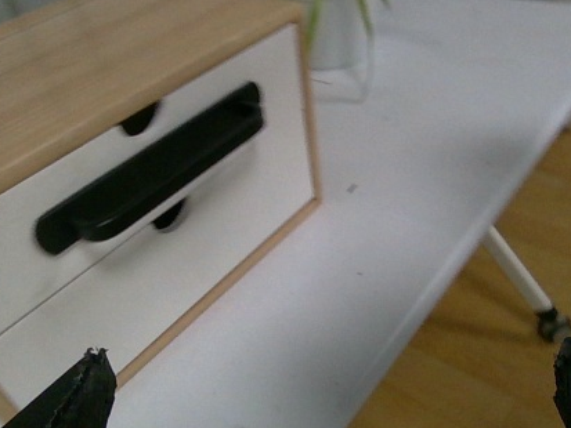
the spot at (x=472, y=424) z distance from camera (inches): 44.9
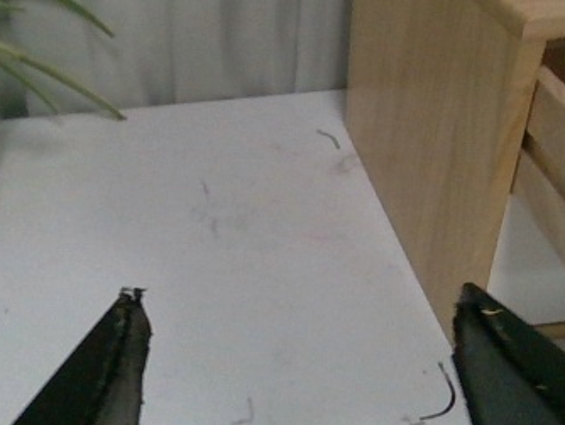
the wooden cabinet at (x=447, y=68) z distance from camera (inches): 14.8
